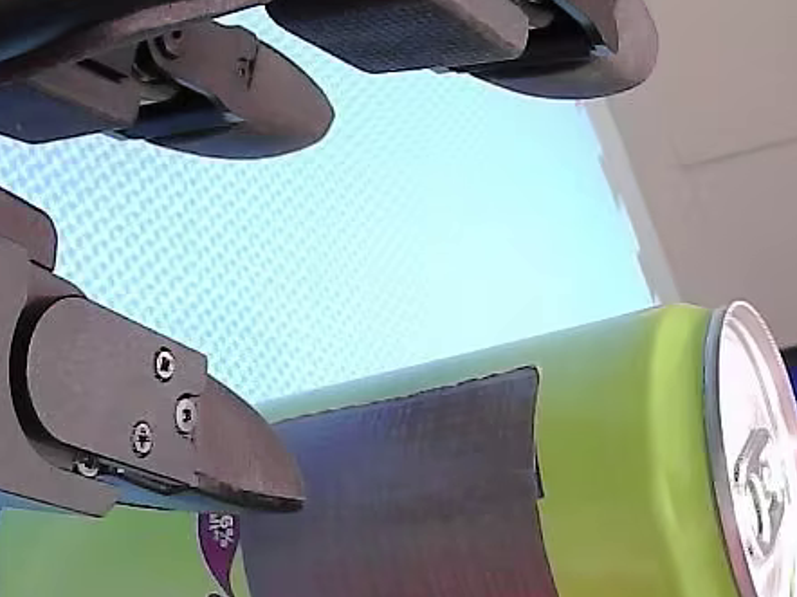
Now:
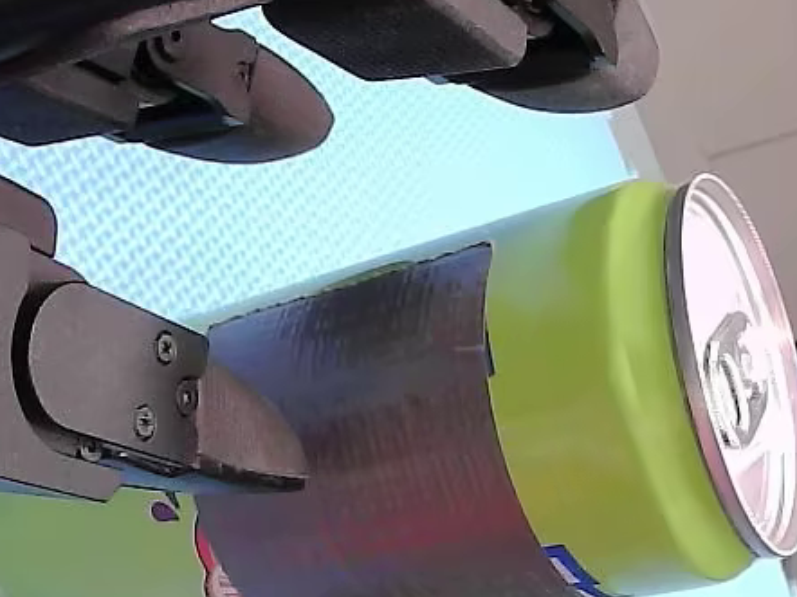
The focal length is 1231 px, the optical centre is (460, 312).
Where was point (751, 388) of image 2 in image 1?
[770, 498]
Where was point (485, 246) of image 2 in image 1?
[532, 370]
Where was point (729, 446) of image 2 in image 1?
[753, 557]
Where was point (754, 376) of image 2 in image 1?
[773, 486]
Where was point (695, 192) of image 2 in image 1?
[729, 318]
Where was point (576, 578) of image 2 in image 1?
out of view
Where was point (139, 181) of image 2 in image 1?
[163, 248]
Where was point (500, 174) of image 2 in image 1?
[499, 219]
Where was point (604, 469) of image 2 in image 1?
[643, 583]
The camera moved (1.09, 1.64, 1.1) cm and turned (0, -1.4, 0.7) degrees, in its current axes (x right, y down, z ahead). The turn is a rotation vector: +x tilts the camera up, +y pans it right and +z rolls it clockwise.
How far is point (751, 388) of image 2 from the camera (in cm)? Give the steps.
Same point in image 1: (770, 498)
Lens distortion: too large to triangulate
Depth by eye ≈ 16.0 cm
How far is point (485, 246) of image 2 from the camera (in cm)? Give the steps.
Same point in image 1: (532, 370)
Lens distortion: small
Without the rotation = (532, 370) rotated by (0, 1.4, -0.7) degrees = (563, 369)
Shift in y = 369 - 246 = 123 px
Pixels from centre = 369 - 312 = 57 px
Depth = (focal length × move down - pixels from centre × move ahead) / shift = (1231 × 1.64 - 57 × 1.1) / 123 = (2018.84 - 62.7) / 123 = 1956.14 / 123 = 15.9 cm
